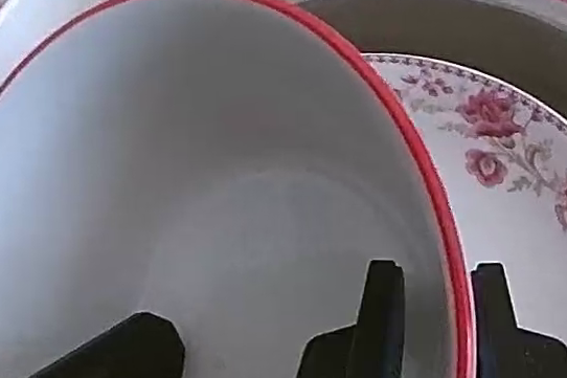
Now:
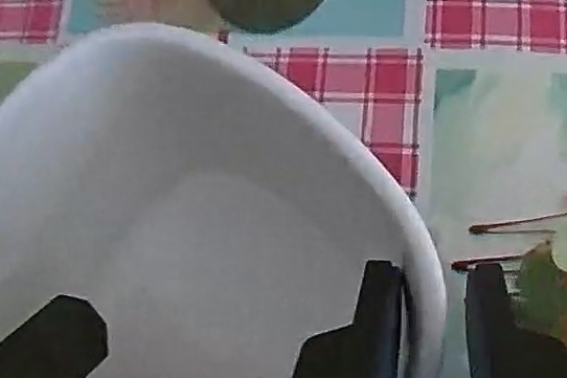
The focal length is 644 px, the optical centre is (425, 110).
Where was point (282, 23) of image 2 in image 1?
out of view
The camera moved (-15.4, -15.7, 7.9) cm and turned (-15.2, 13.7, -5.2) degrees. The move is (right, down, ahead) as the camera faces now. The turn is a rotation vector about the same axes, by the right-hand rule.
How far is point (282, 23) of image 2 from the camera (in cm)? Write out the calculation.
In image 1: out of view, so can't triangulate
Depth by eye ≈ 19.0 cm
